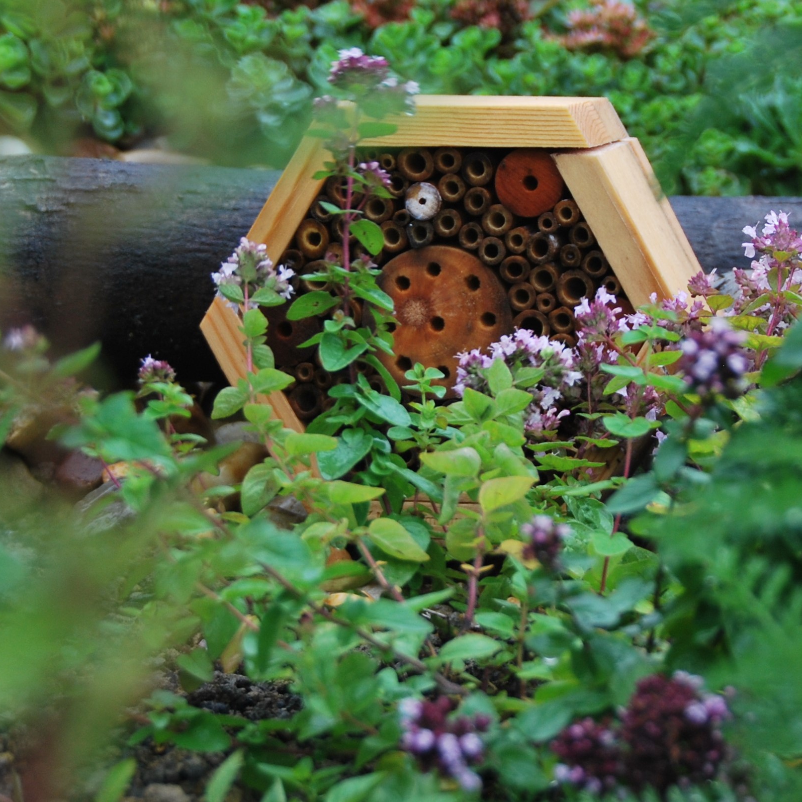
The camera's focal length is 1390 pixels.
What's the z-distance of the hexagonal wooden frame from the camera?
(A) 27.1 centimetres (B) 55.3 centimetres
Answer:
(B) 55.3 centimetres
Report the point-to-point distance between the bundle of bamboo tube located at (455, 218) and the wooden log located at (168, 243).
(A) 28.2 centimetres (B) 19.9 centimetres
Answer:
(B) 19.9 centimetres
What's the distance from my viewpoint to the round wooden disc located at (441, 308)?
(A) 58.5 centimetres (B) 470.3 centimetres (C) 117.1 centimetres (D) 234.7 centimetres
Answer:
(A) 58.5 centimetres
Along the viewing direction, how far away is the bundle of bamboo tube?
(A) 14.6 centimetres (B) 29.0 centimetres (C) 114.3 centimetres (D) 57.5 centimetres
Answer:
(D) 57.5 centimetres
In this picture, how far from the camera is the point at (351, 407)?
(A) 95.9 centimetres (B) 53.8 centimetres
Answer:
(B) 53.8 centimetres
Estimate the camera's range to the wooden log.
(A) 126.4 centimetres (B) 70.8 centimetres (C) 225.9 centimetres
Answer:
(B) 70.8 centimetres
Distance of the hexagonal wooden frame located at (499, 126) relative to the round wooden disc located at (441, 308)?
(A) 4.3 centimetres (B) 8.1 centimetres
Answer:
(B) 8.1 centimetres
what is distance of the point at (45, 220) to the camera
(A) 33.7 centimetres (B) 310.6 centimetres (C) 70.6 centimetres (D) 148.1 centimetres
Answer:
(C) 70.6 centimetres
